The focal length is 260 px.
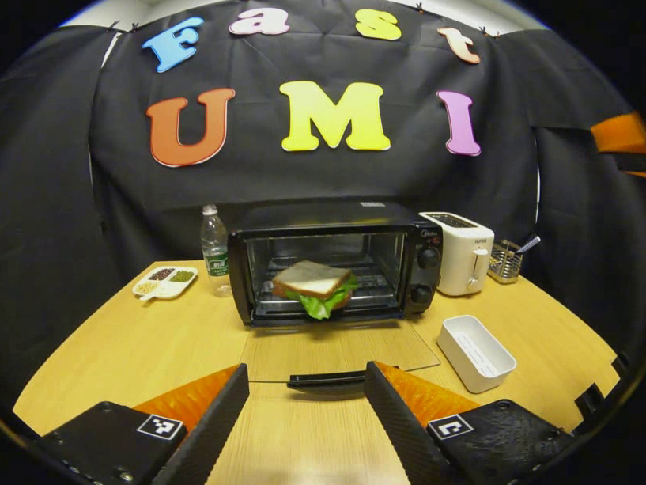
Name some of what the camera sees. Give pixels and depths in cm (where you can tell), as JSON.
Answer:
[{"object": "white toaster", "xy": [459, 252], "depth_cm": 43.6}, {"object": "door handle", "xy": [326, 380], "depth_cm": 24.6}, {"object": "wooden table", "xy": [123, 350], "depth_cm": 29.2}, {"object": "water bottle", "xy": [214, 249]}, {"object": "electric oven", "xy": [338, 259], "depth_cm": 57.1}, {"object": "divided snack tray", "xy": [165, 282], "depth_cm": 52.7}]

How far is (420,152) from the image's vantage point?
72.6 cm

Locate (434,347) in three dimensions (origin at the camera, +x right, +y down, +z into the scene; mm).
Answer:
(173, 178, 327)

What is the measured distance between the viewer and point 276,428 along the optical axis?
203 millimetres

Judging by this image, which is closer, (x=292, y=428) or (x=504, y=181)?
(x=292, y=428)

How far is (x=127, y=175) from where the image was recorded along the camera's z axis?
2.049ft

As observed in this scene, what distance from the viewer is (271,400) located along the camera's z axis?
0.246 m

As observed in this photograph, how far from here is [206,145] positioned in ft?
2.133

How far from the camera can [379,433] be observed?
192 mm

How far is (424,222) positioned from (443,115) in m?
0.619

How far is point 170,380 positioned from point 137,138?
2.632ft

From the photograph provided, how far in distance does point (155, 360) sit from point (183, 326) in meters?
0.103

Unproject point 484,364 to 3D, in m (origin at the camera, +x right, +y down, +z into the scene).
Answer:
(0.238, 0.191, 0.268)

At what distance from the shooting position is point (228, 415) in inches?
3.47

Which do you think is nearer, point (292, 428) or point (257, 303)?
point (292, 428)

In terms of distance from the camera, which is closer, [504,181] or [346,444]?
[346,444]

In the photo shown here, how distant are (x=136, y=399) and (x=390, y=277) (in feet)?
1.547

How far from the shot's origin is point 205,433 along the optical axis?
6.2cm
